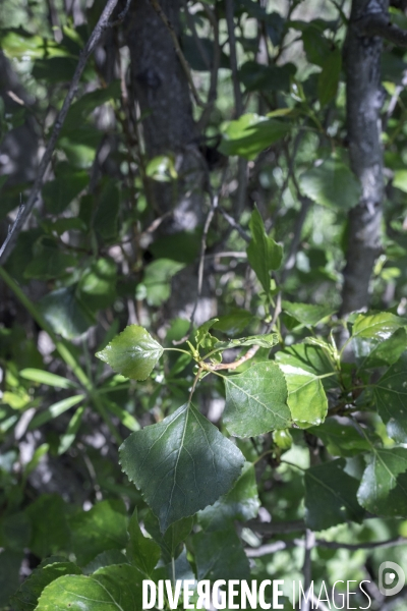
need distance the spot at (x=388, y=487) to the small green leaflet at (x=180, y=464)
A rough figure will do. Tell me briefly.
Best guess: 0.12 meters.
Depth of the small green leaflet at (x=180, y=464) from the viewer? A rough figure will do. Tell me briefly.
That's 0.41 meters.
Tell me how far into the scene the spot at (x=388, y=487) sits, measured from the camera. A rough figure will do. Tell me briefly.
0.44 meters.
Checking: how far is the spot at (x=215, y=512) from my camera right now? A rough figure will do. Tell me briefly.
0.48 meters or so.
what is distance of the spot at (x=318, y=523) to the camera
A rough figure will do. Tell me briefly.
I'd estimate 0.48 meters.
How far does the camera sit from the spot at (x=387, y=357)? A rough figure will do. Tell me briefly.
Approximately 0.45 meters.
